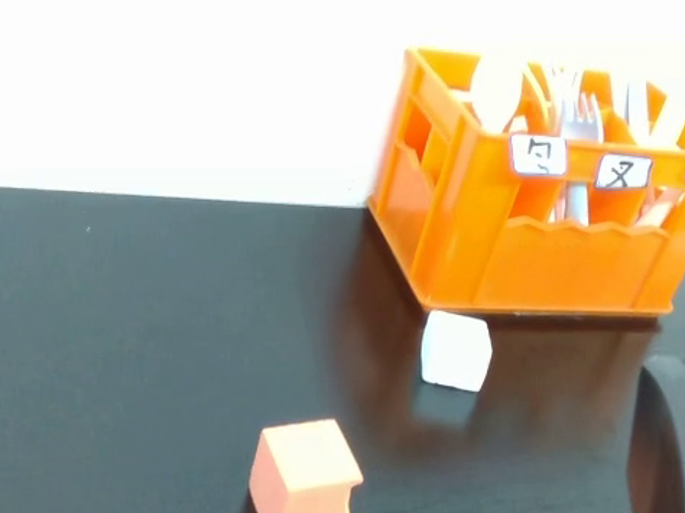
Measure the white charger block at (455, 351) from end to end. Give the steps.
Actual size ~ 4.5 cm
Edges: (448, 387), (463, 315)
Size in pixels = sqrt((463 - 448)**2 + (387 - 315)**2) = 74 px
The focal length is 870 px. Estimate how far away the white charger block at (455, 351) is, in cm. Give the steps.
Distance from the camera = focal length * actual size / size in pixels = 870 * 4.5 / 74 = 52.9 cm
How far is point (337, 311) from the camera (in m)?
0.552
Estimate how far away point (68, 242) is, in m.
0.546
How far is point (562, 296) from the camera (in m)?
0.599
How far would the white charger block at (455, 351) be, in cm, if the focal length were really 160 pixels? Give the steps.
Distance from the camera = focal length * actual size / size in pixels = 160 * 4.5 / 74 = 9.7 cm
